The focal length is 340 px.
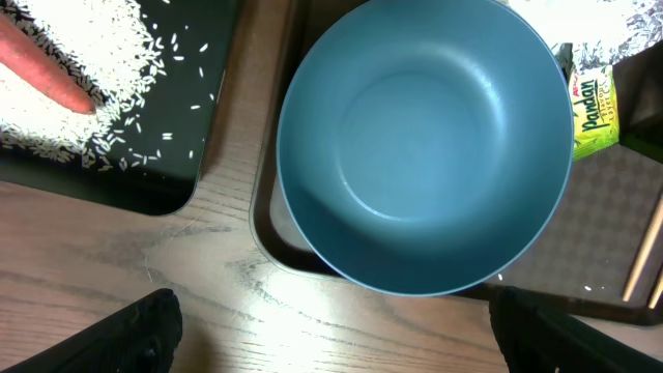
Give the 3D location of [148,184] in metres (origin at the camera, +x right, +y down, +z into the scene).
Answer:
(-0.139, -0.002, 0.251)

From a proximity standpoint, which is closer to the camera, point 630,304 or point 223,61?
point 223,61

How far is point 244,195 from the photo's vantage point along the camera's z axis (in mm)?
265

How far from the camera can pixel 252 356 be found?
0.291m

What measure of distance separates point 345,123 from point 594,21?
0.203 m

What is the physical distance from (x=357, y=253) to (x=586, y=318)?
24.0 cm

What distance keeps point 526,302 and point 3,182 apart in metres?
0.331

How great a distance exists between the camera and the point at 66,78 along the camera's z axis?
22.0cm

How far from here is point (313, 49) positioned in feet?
0.684

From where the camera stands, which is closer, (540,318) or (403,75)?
(540,318)

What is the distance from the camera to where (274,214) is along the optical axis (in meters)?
0.266

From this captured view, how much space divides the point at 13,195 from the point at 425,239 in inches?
12.40

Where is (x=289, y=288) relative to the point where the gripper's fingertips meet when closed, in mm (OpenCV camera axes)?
(-36, 52, 188)

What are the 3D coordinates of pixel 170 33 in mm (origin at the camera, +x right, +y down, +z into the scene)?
(-114, -108, 234)

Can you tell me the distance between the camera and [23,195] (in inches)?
9.68

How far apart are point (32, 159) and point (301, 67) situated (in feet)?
0.673

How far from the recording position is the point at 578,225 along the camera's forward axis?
0.298 m

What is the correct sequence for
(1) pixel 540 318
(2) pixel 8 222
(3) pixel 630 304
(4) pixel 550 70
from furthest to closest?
(3) pixel 630 304
(2) pixel 8 222
(4) pixel 550 70
(1) pixel 540 318

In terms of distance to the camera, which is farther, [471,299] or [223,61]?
[471,299]

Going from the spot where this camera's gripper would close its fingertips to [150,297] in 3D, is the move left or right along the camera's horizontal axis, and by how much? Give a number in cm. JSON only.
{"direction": "left", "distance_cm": 4.7}

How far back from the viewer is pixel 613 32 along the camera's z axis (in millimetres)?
256

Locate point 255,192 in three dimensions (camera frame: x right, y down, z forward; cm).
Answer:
(-6.0, 0.4, 25.6)

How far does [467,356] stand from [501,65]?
0.258 metres

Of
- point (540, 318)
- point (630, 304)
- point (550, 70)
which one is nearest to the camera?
point (540, 318)

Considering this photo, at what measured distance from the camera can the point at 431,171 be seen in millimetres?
274

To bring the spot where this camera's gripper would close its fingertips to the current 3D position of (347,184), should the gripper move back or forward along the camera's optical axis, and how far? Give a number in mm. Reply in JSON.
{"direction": "forward", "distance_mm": 174}

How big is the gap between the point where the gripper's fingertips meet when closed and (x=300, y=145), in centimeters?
16.0
